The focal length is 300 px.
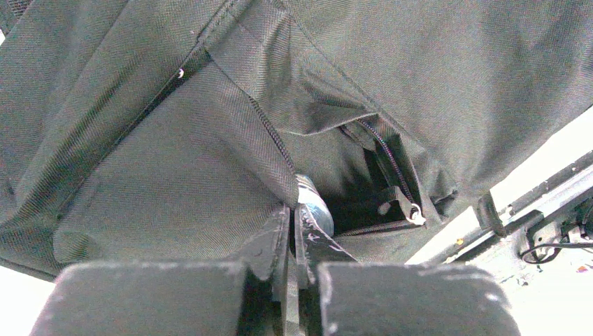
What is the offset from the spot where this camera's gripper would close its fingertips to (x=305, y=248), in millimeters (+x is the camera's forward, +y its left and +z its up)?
(-62, -4, -4)

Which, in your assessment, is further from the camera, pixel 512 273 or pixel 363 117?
pixel 512 273

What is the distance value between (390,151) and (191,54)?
0.15 metres

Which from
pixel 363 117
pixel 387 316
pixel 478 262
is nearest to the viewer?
pixel 387 316

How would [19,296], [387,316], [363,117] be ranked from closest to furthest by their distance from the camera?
[387,316] → [363,117] → [19,296]

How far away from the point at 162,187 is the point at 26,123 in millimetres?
91

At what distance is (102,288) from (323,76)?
0.20 metres

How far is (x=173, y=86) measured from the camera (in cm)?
18.5

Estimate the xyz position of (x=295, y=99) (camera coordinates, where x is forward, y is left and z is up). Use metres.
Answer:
(0.213, 0.002, 0.051)

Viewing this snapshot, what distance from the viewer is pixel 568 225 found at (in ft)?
1.30

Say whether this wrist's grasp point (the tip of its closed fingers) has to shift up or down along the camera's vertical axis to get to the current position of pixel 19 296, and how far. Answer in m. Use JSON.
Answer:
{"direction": "down", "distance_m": 0.088}

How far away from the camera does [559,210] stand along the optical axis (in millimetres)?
391

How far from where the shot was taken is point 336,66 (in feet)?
0.69

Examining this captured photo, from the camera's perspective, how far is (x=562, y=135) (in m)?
0.37

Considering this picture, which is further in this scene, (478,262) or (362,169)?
(478,262)

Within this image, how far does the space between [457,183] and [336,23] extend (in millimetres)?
159

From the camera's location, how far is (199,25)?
0.17m

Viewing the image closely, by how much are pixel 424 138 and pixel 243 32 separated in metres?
0.16

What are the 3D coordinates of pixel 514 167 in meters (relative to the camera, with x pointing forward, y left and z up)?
(0.234, -0.170, 0.003)

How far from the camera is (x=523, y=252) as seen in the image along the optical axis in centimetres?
39.9

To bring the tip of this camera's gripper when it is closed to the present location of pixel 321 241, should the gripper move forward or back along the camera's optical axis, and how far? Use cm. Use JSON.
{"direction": "back", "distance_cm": 5.7}

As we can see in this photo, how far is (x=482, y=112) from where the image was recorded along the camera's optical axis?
0.769ft

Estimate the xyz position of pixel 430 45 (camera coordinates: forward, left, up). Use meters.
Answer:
(0.223, -0.099, 0.094)

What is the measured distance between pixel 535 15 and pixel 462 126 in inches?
3.57

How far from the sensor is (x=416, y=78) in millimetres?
227

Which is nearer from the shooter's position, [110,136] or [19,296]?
[110,136]

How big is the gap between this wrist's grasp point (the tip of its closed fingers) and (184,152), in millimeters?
92
